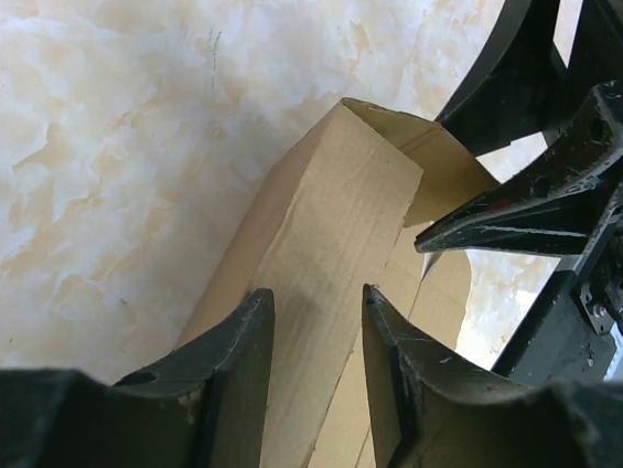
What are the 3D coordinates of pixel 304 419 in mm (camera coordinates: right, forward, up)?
(-2, 152, -66)

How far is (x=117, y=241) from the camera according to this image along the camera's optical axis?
0.209 metres

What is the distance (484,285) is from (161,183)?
26.8cm

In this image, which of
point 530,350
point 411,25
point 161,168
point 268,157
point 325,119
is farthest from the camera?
point 530,350

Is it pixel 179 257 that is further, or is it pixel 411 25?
pixel 411 25

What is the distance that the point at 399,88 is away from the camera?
0.322 meters

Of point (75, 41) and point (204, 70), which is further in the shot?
point (204, 70)

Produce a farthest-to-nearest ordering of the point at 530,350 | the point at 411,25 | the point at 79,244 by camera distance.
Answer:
the point at 530,350 > the point at 411,25 > the point at 79,244

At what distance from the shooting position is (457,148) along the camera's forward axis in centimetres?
19.2

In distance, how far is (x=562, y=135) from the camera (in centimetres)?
15.3

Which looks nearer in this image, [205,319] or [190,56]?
[205,319]

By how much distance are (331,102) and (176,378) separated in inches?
9.61

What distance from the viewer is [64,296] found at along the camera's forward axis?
195 mm

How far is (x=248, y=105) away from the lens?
25.4cm

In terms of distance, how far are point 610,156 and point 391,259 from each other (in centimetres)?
17.6

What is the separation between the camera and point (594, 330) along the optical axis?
433 millimetres

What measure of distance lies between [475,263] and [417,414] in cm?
31.6

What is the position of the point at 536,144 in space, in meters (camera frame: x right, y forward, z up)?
(0.219, 0.417, 0.088)

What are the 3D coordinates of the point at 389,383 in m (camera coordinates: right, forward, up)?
(0.015, 0.083, -0.029)

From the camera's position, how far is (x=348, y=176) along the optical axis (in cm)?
17.3

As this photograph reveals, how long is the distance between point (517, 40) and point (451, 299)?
0.647ft

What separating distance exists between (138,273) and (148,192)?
0.041m

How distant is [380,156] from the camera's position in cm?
18.1
